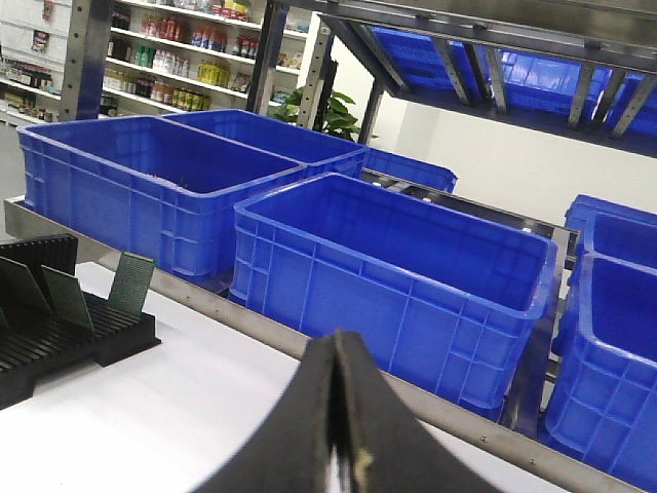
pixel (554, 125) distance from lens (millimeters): 2221
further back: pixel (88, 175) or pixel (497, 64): pixel (497, 64)
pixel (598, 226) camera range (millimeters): 1075
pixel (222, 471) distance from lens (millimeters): 67
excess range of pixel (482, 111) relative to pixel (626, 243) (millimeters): 1319
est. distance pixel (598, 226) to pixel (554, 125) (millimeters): 1304
